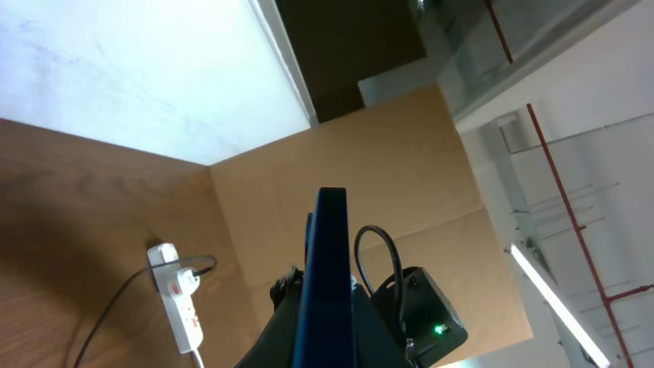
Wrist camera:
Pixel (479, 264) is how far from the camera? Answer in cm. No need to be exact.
97
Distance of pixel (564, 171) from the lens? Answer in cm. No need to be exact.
287
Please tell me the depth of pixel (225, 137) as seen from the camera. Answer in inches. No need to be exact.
32
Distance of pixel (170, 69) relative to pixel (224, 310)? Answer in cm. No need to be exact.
62
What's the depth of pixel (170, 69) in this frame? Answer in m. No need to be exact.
0.44
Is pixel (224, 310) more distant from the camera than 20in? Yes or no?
yes
